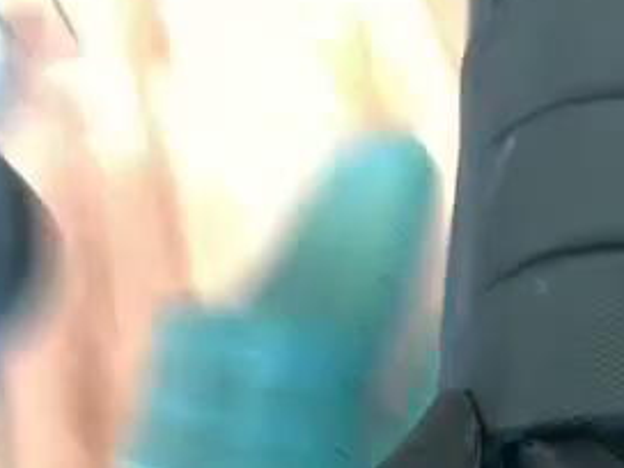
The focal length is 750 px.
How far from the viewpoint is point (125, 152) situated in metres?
0.461

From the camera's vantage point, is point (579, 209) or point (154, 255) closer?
point (579, 209)

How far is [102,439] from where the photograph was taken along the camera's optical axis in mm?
375

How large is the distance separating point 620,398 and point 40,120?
0.448 m

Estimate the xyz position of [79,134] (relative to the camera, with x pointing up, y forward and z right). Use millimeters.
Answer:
(58, 469, -136)

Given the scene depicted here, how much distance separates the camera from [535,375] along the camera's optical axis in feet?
0.291

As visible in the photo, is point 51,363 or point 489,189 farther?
point 51,363

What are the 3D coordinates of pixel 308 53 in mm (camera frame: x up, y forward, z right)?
(115, 493, 0)

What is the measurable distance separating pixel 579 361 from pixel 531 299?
0.037 ft

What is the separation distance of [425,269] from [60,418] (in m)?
0.197

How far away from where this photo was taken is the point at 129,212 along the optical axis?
440mm

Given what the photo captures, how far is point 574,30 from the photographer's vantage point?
0.110 metres

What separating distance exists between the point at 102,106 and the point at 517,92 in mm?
403

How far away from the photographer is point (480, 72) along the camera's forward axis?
120mm

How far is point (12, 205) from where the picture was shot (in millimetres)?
244

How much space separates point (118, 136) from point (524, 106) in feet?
1.272

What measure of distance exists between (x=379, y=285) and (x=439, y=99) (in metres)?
0.153

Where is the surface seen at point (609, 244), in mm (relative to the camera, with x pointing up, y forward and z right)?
(-1, 92, 38)

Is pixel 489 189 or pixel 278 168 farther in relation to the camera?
pixel 278 168

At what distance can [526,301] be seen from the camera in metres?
0.094

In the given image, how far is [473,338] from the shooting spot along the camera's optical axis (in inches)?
3.98
